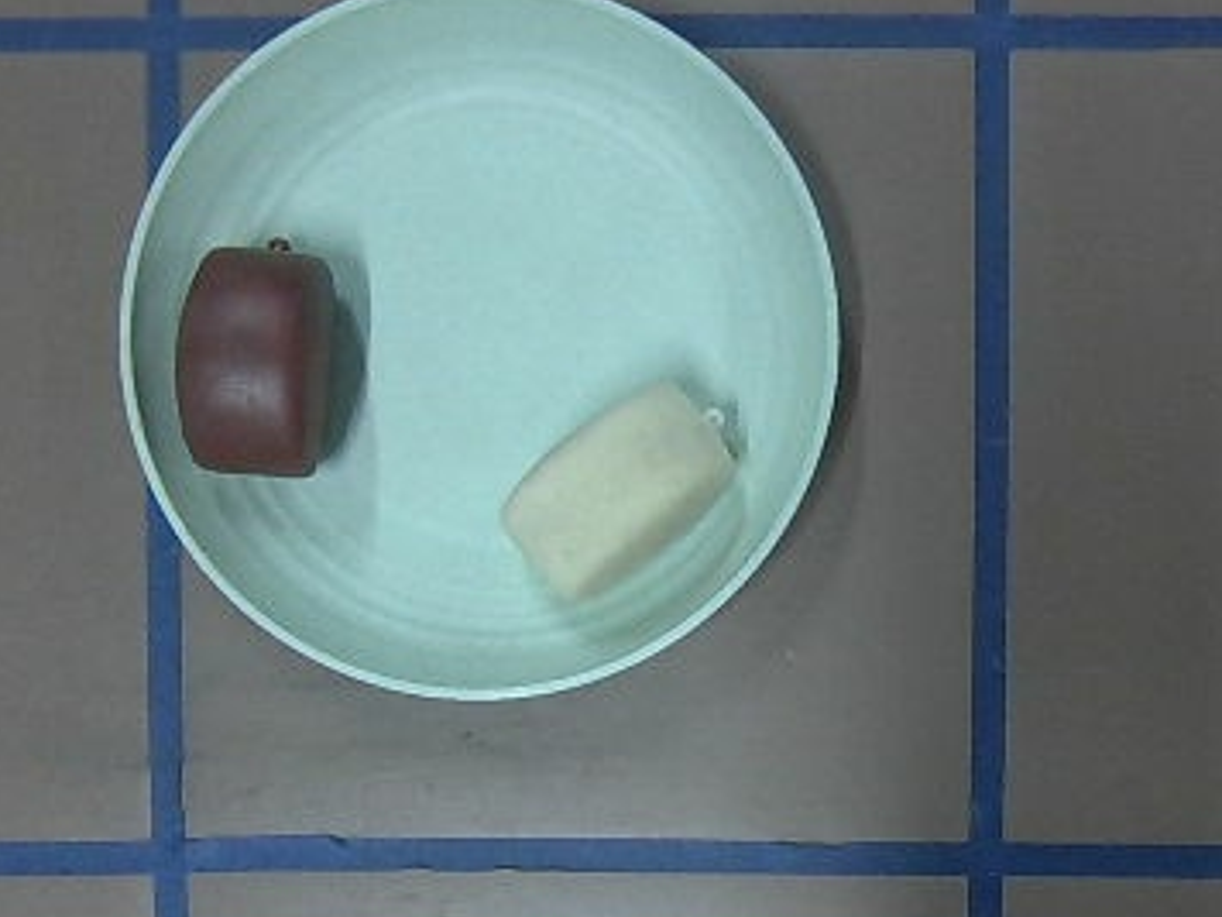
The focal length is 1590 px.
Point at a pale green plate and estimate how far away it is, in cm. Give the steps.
Location: (557, 214)
Edges: (121, 338), (835, 338)
Apparent size = 835 - 121 = 714 px
Actual size ≈ 19.8 cm
Depth = focal length × actual size / apparent size = 1590 × 19.8 / 714 = 44.1 cm
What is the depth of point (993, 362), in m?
0.460
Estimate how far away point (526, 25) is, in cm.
44.3
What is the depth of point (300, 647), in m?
0.439
